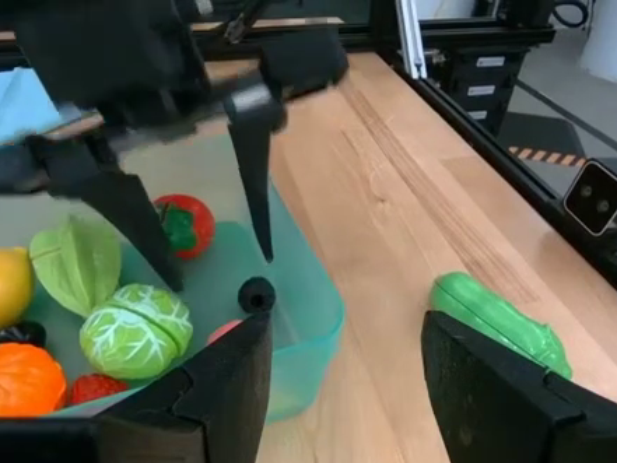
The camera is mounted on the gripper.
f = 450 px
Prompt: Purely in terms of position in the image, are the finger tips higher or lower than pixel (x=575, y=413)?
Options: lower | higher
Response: higher

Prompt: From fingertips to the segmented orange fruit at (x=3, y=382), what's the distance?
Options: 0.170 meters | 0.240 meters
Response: 0.170 meters

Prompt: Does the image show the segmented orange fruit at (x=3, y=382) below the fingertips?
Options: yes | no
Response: yes

